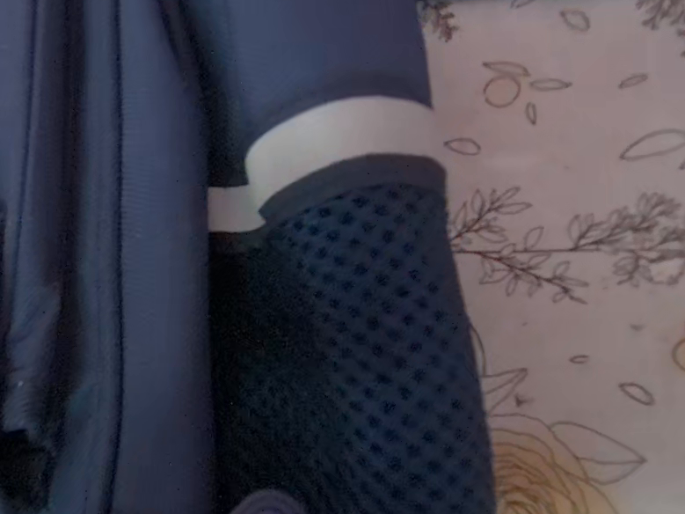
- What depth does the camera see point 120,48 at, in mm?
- The camera is 121 millimetres from point 120,48.
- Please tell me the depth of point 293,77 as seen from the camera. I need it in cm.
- I'd estimate 11.3 centimetres.
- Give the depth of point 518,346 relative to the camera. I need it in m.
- Depth: 0.154 metres.
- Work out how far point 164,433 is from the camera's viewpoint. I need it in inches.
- Somewhere near 4.3 inches.
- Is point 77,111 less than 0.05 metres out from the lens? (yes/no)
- No
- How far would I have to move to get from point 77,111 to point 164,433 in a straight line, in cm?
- Approximately 6.8 centimetres.
